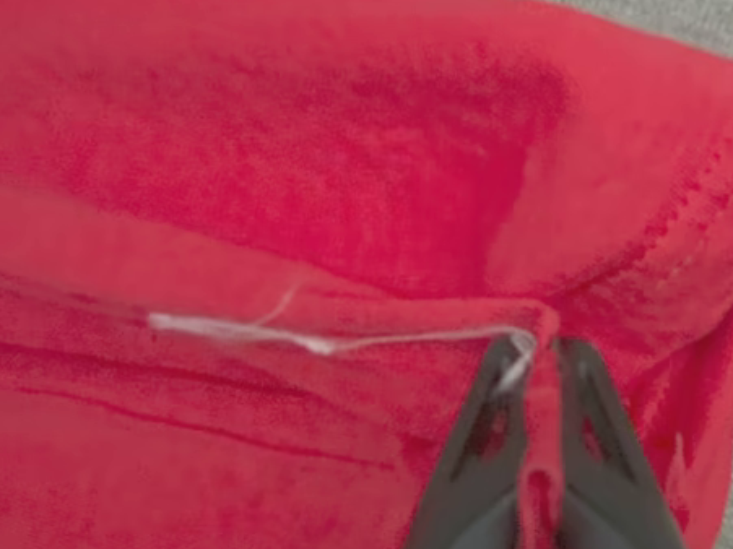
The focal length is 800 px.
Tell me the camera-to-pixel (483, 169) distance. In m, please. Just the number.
0.12
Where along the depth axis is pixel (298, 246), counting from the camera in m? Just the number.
0.14
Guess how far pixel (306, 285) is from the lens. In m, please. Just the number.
0.13
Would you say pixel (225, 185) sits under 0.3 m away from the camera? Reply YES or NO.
YES
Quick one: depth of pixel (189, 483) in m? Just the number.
0.14
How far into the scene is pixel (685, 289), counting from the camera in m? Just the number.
0.11
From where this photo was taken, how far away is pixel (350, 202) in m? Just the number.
0.13
